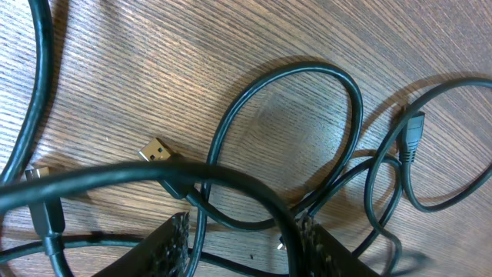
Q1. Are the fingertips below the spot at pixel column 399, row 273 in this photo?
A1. no

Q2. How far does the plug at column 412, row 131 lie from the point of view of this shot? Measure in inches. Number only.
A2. 6.8

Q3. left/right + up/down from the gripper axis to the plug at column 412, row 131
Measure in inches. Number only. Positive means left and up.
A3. [-4.6, 0.0]

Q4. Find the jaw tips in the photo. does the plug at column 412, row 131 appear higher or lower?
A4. higher

